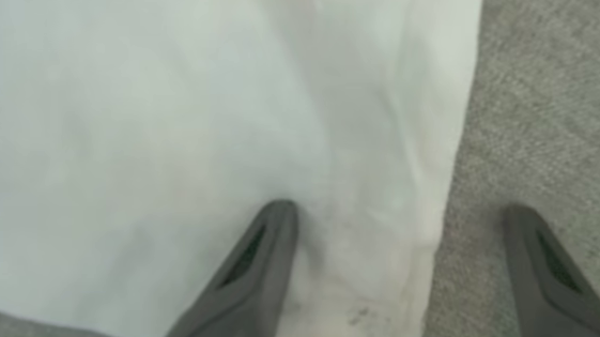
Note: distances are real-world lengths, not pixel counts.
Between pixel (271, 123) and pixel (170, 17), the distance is 2.4cm.
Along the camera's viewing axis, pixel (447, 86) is 8.4cm out.
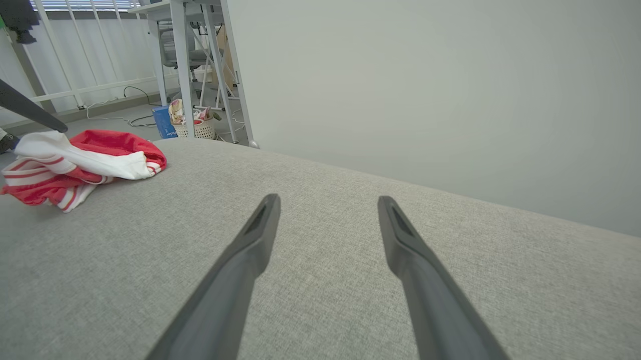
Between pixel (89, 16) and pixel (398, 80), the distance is 314.5cm.
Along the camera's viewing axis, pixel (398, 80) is 45.8cm out.
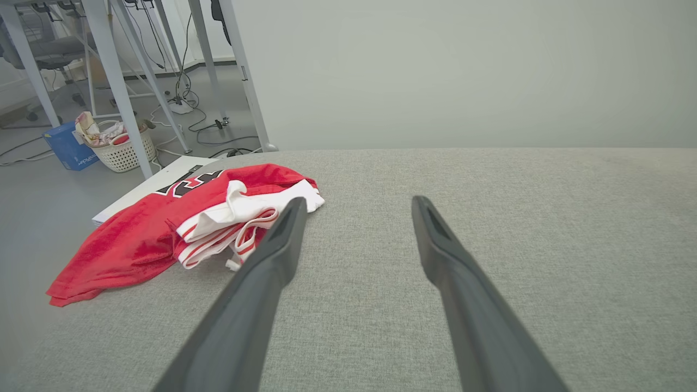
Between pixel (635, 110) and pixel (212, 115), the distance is 191.4cm.
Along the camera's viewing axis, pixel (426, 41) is 54.0cm out.
